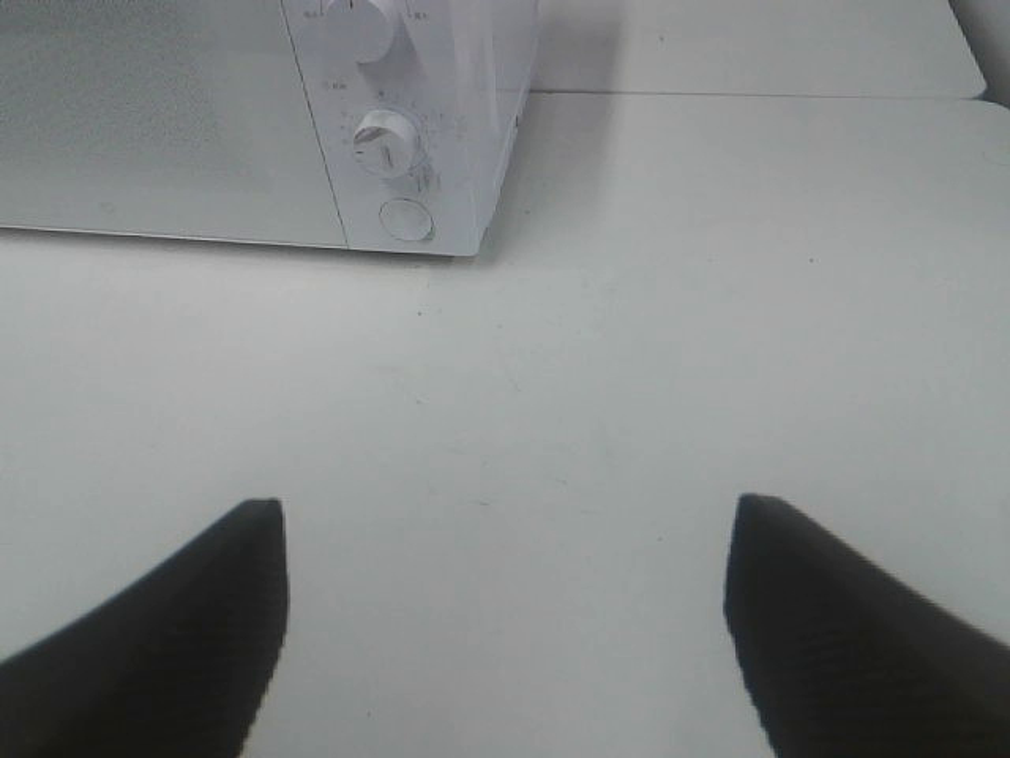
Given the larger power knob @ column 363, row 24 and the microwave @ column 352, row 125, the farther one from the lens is the microwave.
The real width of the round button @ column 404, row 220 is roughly 1.3 inches.
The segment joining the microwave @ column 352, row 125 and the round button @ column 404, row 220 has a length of 2.8 inches.
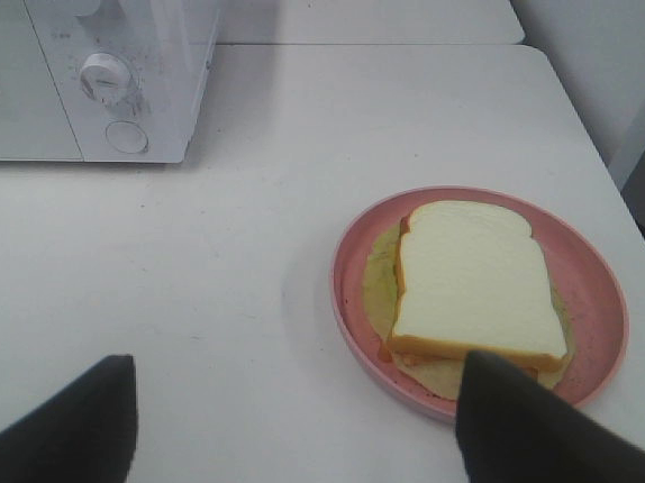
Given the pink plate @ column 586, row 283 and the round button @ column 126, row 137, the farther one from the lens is the round button.
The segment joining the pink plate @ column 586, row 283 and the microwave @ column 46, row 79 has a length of 17.7 inches.
